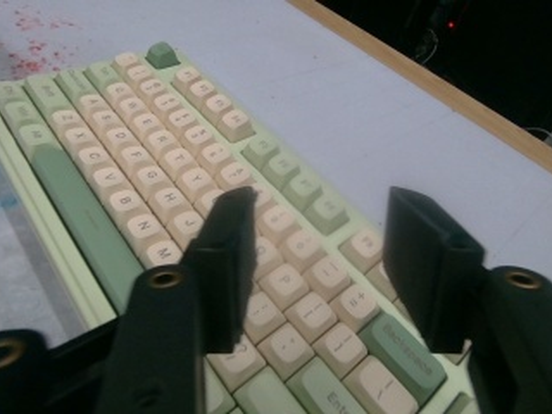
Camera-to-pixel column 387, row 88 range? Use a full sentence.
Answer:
Pixel column 387, row 88 lies at roughly 388 mm from the camera.
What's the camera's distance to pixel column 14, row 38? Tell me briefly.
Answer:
The depth of pixel column 14, row 38 is 320 mm.
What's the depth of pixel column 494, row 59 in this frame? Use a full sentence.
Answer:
In camera coordinates, pixel column 494, row 59 has a depth of 1513 mm.
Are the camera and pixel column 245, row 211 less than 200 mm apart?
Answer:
yes
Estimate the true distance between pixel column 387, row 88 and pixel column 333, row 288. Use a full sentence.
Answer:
The vector from pixel column 387, row 88 to pixel column 333, row 288 has a length of 285 mm.
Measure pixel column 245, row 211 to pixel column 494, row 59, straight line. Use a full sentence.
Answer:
In the real scene, pixel column 245, row 211 and pixel column 494, row 59 are separated by 1799 mm, point to point.
